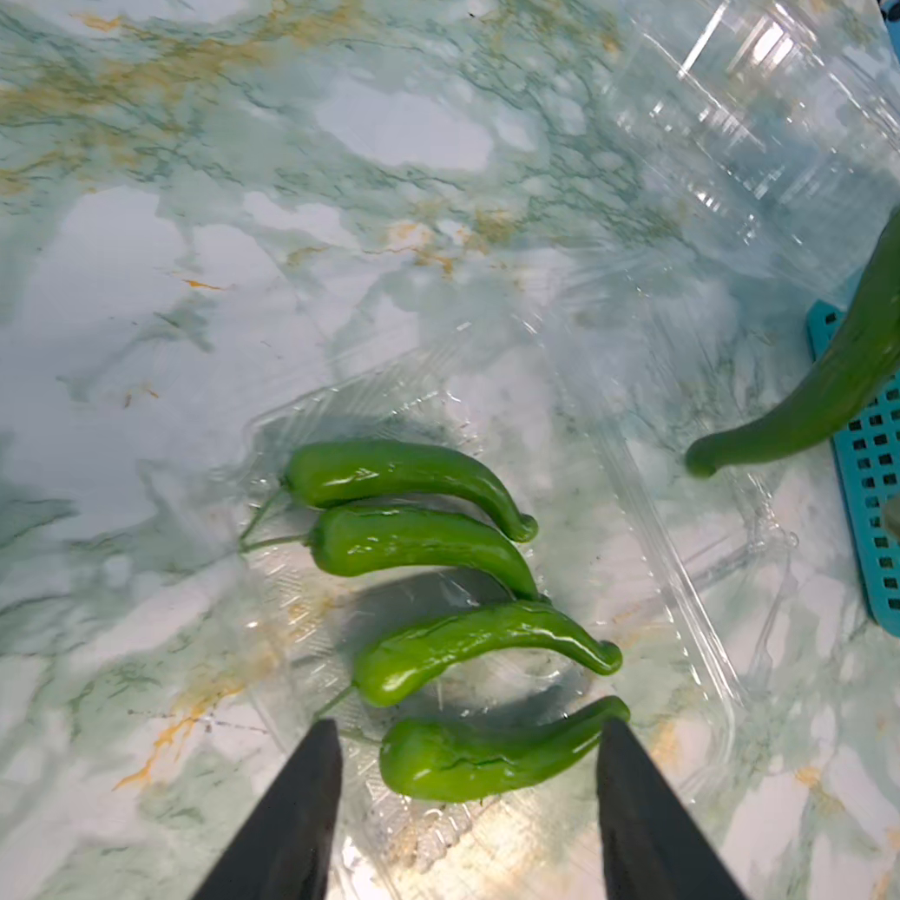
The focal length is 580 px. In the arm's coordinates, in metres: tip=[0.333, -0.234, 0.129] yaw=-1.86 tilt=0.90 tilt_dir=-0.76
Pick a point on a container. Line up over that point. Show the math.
Container: at (491, 879)
Spot straight below the gripper: (285, 681)
Gap right in the picture ≈ 0.078 m
Gap up in the picture ≈ -0.066 m
Picture right, in the arm's axes = (cos(yaw), sin(yaw)) = (cos(-1.86), sin(-1.86)) = (-0.285, -0.958)
Picture up, in the arm's axes = (-sin(yaw), cos(yaw)) = (0.958, -0.285)
Move = gap right · picture right + gap up · picture up = 0.078 · (-0.285, -0.958) + (-0.066) · (0.958, -0.285) = (-0.085, -0.056) m
Target = tip + move = (0.333, -0.234) + (-0.085, -0.056) = (0.248, -0.290) m
Distance to move = √((-0.085)² + (-0.056)²) = 0.102 m
Lined up before moving (within 0.02 m)? 0.102 ≥ 0.02, so no
